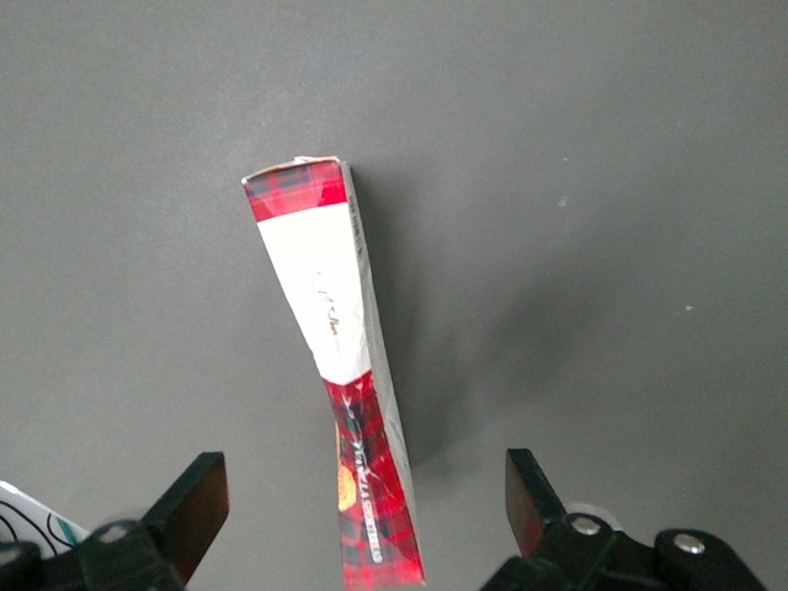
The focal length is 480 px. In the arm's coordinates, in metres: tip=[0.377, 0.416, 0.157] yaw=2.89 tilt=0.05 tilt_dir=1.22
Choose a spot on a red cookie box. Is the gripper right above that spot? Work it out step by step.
Red cookie box: pixel (339, 368)
Going straight down, the gripper lands at: (369, 401)
Error right in the picture ≈ -0.012 m
Error up in the picture ≈ 0.016 m
Picture right, in the arm's axes = (cos(yaw), sin(yaw)) = (cos(2.89), sin(2.89)) = (-0.969, 0.249)
Picture up, in the arm's axes = (-sin(yaw), cos(yaw)) = (-0.249, -0.969)
Move = error right * picture right + error up * picture up = -0.012 * (-0.969, 0.249) + 0.016 * (-0.249, -0.969) = (0.008, -0.018) m
New position = tip + move = (0.377, 0.416) + (0.008, -0.018) = (0.385, 0.398) m
Distance to move = sqrt(0.008^2 + (-0.018)^2) = 0.01970 m
Lined up (within 0.02 m)? 0.01970 < 0.02, so yes
